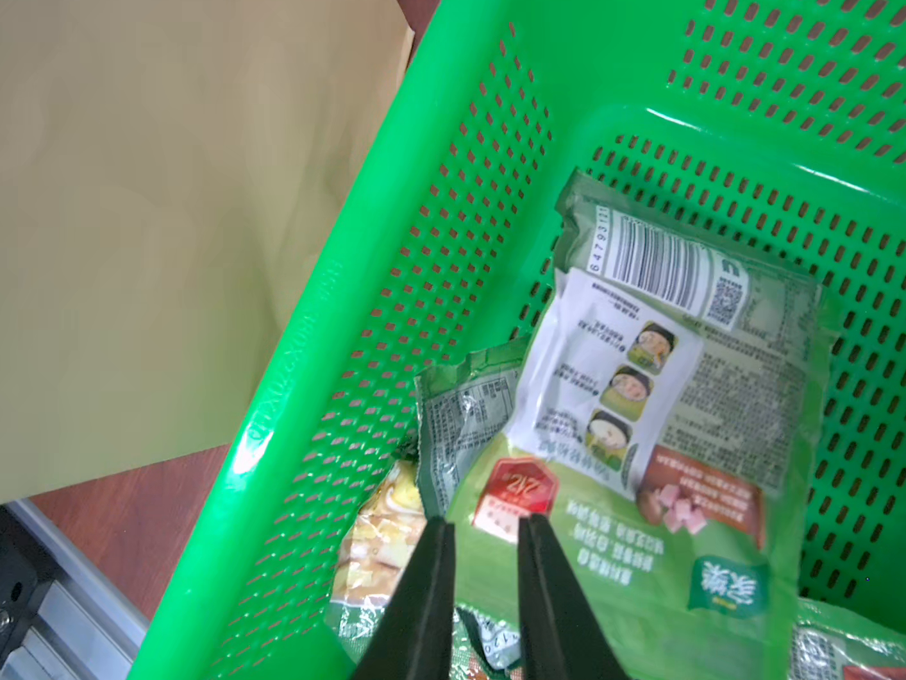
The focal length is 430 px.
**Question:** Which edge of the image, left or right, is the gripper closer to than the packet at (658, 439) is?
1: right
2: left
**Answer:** 2: left

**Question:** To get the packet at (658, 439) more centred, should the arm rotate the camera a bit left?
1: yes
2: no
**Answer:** 2: no

